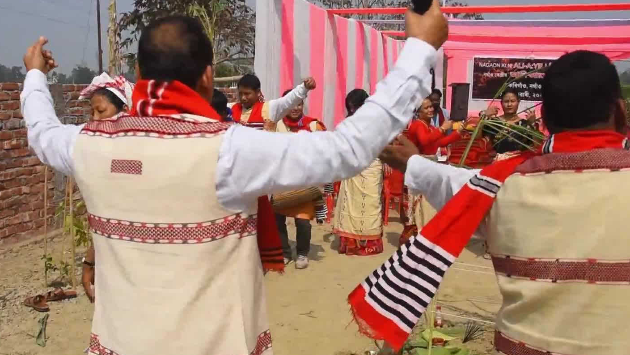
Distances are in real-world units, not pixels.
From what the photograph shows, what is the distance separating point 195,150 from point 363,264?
5.05m

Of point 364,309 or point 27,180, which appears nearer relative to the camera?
point 364,309

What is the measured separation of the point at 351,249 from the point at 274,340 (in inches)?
101

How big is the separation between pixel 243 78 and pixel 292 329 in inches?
94.3

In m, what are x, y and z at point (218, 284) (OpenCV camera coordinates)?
(-0.23, 0.26, 1.50)

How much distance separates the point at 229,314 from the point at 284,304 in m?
3.58

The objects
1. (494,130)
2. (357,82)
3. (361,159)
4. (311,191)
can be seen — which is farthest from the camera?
(357,82)

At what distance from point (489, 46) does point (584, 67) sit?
11381 millimetres

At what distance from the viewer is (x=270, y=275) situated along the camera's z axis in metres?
5.79

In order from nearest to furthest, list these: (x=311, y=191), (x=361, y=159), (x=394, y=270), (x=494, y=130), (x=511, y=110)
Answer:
(x=361, y=159) → (x=394, y=270) → (x=494, y=130) → (x=311, y=191) → (x=511, y=110)

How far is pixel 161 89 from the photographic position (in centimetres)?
152

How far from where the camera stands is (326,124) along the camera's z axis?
332 inches

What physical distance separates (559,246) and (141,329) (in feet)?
3.41

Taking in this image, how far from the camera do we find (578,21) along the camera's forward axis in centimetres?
891

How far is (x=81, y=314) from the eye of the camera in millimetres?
4605

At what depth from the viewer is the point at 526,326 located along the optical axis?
1.56m

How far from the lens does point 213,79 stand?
1.65 meters

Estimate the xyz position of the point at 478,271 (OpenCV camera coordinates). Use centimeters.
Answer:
(152, 87, 574)

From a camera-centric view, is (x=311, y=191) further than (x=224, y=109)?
No

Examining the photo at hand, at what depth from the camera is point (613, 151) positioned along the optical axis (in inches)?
57.8

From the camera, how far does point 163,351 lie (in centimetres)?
152

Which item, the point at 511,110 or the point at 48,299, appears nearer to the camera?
the point at 48,299

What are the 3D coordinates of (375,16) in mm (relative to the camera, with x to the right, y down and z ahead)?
(1444, -3848, 14731)
